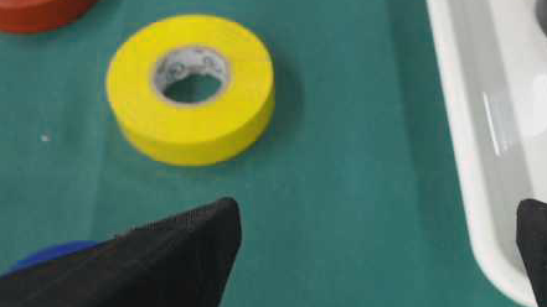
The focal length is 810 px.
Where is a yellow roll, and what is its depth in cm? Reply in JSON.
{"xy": [190, 119], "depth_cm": 35.1}
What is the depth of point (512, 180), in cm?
36.8
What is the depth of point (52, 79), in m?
0.38
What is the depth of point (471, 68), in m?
0.40
